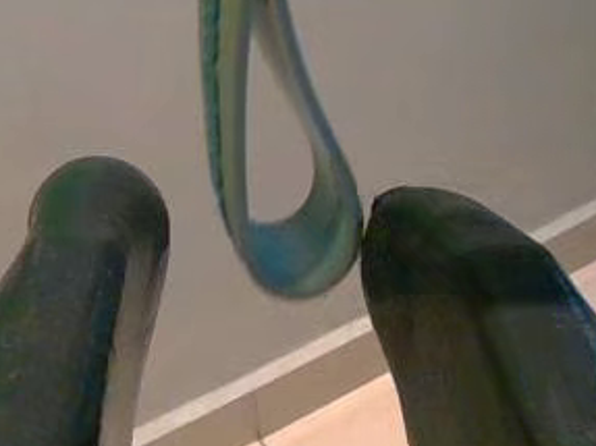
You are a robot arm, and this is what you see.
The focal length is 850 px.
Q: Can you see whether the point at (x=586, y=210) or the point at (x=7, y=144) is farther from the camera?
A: The point at (x=586, y=210)
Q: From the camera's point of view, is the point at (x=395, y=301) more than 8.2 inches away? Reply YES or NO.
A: NO
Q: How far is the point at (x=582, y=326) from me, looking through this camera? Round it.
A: Approx. 3 inches
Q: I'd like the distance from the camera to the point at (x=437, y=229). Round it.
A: Approx. 3 inches
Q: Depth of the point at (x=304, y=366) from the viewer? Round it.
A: Approx. 38 inches
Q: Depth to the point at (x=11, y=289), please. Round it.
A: Approx. 3 inches
